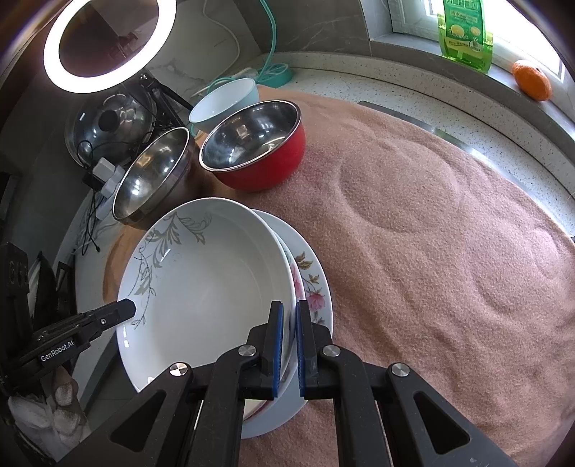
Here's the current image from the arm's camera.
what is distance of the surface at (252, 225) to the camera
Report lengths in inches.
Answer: Roughly 6.1 inches.
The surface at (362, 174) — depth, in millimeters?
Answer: Roughly 196 millimeters.
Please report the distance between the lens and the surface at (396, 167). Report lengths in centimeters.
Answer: Close to 18.6 centimeters.
